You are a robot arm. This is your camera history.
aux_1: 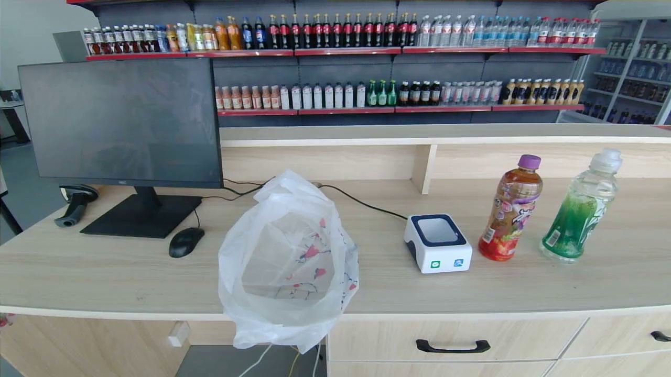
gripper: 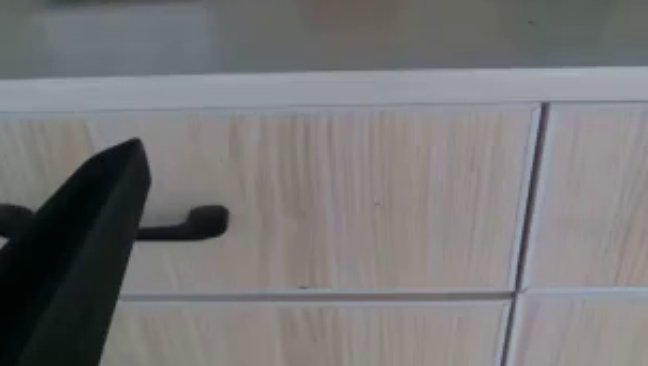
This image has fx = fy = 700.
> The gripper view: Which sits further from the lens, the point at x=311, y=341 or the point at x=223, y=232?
point at x=311, y=341
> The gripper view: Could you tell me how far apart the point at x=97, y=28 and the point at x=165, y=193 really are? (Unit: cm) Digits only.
9.4
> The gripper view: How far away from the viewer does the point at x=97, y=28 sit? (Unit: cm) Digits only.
37.3
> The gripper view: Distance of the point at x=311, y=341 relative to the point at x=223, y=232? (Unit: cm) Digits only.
11.4
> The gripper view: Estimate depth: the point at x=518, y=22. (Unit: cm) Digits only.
34.9
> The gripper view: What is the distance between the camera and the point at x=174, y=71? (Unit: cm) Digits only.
33.4
